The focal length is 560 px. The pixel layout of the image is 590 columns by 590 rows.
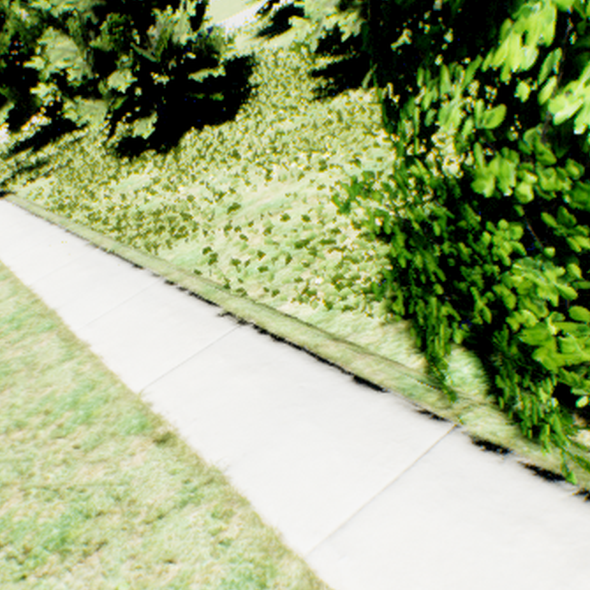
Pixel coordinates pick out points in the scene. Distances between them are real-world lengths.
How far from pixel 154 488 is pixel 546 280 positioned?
254 centimetres

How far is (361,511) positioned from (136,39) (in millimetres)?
10481

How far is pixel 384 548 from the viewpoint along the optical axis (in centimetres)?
278

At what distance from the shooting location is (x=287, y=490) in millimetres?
3237

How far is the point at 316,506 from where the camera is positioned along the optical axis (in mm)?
3092

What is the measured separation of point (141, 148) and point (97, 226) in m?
4.88

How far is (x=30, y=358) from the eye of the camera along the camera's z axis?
5.60 m

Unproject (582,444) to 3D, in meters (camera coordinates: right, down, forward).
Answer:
(1.47, 0.81, 3.16)

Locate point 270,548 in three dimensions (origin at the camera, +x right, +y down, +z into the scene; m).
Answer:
(-0.14, 1.36, 2.91)

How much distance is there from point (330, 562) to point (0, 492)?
8.61ft

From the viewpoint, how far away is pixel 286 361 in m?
4.34

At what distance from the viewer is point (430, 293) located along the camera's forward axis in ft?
11.2

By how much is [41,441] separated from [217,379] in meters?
1.55

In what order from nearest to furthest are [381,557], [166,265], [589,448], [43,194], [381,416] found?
[381,557], [589,448], [381,416], [166,265], [43,194]

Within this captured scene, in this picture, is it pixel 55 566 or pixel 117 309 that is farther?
pixel 117 309

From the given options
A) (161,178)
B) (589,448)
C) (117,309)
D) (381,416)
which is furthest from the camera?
(161,178)

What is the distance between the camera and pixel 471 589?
8.25ft

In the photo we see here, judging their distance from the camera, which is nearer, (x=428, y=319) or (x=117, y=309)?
(x=428, y=319)

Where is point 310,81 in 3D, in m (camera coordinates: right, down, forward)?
(0.23, -4.71, 13.40)

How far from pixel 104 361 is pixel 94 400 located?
23.8 inches

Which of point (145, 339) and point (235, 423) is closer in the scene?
point (235, 423)

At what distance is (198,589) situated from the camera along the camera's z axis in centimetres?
279

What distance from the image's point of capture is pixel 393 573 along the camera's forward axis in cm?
265
